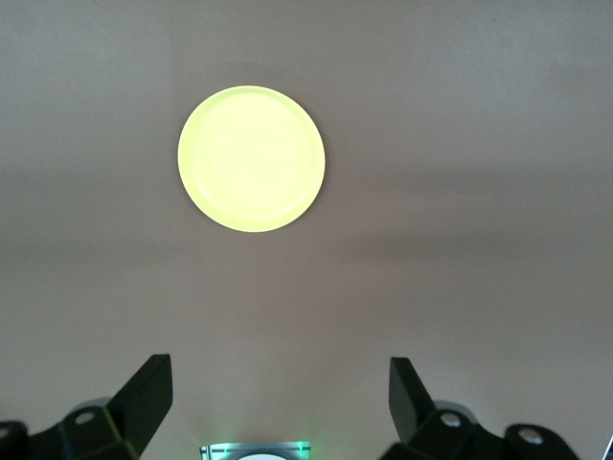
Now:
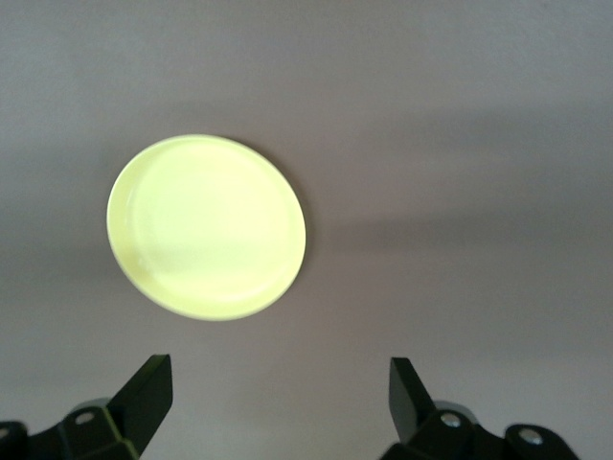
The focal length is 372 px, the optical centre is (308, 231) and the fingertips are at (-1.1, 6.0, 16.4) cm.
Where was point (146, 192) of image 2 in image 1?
[209, 125]
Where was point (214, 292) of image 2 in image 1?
[245, 210]
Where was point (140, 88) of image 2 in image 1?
[215, 49]
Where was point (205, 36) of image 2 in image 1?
[267, 18]
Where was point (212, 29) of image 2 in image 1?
[273, 13]
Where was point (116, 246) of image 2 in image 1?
[181, 163]
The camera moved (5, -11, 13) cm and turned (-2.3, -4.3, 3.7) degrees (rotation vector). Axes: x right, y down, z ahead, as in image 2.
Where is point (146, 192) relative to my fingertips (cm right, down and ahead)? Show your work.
Same point in image 1: (209, 125)
Lens distortion: small
With the camera's turn undone = (209, 125) rotated by (2.3, 4.3, -3.7) degrees = (230, 116)
Parallax in x = 230 − 146 = 84 px
Pixels from centre = 230 − 308 = -78 px
Depth = (focal length × move right − pixels from centre × move ahead) / parallax = (372 × 5 − (-78) × 13) / 84 = (1860 − (-1014)) / 84 = 2874 / 84 = 34.2 cm
Right of the camera ≈ -15.1 cm
Down from the camera ≈ -3.6 cm
Offset = (right, down, depth) − fingertips = (-15.1, -3.6, 34.2) − (-1.1, 6.0, 16.4) = (-14.0, -9.6, 17.8) cm
Is that point where the fingertips would close? no
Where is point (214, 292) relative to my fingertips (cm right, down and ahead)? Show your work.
Same point in image 1: (245, 210)
Lens distortion: small
With the camera's turn undone = (245, 210) rotated by (2.3, 4.3, -3.7) degrees = (272, 198)
Parallax in y = 198 − 292 = -94 px
Pixels from centre = 198 − 231 = -33 px
Depth = (focal length × move down − pixels from centre × move ahead) / parallax = (372 × (-11) − (-33) × 13) / (-94) = (-4092 − (-429)) / (-94) = -3663 / (-94) = 39.0 cm
Right of the camera ≈ -10.0 cm
Down from the camera ≈ 6.4 cm
Offset = (right, down, depth) − fingertips = (-10.0, 6.4, 39.0) − (-1.1, 6.0, 16.4) = (-8.9, 0.4, 22.6) cm
Is that point where the fingertips would close? no
